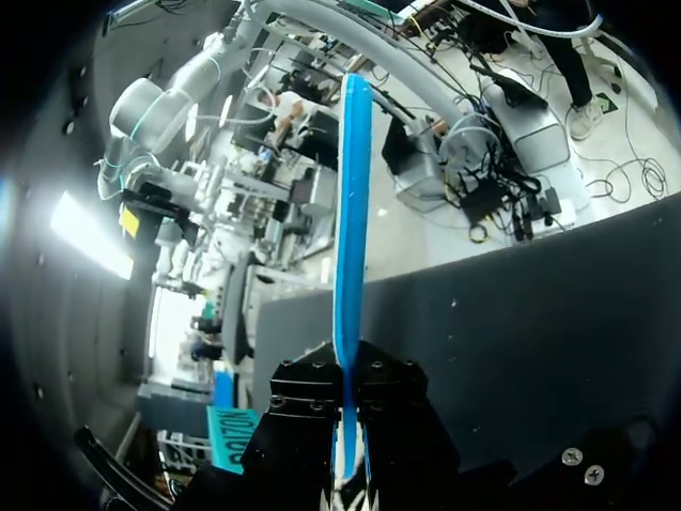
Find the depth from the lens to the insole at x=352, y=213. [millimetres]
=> Roughly 75 millimetres.
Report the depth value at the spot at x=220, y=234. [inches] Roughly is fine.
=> Roughly 160 inches.
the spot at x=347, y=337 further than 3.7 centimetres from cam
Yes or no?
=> Yes.
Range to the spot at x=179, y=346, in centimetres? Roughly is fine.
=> Roughly 391 centimetres.
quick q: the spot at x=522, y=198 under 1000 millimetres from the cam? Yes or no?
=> Yes.
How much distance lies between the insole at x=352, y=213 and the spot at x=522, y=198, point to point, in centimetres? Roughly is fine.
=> Roughly 88 centimetres.
